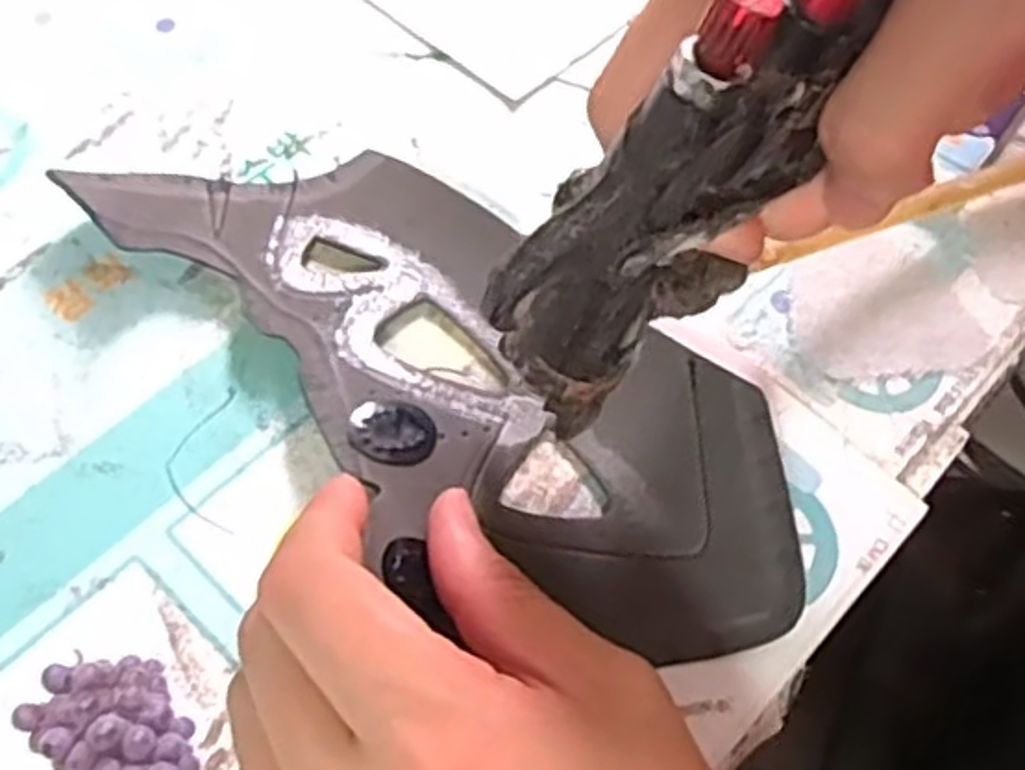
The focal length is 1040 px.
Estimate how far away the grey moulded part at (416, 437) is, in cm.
29.6
